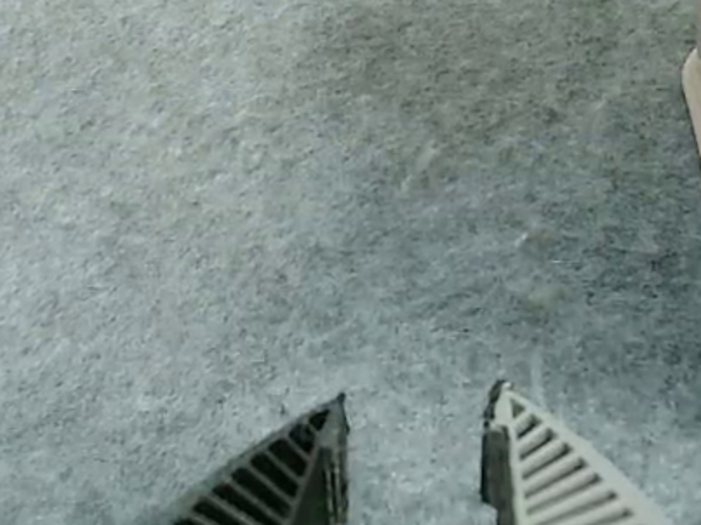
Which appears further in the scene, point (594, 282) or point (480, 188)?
point (480, 188)

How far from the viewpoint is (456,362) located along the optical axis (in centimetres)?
19.8

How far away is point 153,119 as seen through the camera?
0.30 metres

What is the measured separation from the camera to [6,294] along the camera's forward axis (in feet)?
0.89

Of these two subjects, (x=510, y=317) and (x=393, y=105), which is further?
(x=393, y=105)

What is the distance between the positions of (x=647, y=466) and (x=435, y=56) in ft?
0.51

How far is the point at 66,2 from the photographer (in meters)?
0.37

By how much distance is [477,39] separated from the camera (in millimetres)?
265

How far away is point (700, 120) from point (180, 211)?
0.16 metres

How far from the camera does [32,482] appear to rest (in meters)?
0.22

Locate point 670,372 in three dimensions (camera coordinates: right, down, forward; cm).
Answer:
(7.4, 2.5, 17.8)

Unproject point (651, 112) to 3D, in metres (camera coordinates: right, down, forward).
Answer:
(0.085, -0.043, 0.222)

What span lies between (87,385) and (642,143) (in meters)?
0.17

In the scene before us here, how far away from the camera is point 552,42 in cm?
25.2

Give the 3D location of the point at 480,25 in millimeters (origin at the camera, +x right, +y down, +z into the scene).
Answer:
(44, -80, 268)

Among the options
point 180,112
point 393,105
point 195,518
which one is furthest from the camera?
point 180,112

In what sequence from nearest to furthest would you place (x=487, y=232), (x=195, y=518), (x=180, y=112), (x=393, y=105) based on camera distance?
1. (x=195, y=518)
2. (x=487, y=232)
3. (x=393, y=105)
4. (x=180, y=112)

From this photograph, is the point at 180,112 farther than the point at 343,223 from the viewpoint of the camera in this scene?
Yes

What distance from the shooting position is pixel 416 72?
0.27 metres

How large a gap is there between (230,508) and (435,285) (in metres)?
0.12

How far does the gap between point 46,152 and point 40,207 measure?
29mm

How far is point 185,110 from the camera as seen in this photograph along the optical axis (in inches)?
11.65

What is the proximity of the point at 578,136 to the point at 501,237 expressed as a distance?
0.130 feet
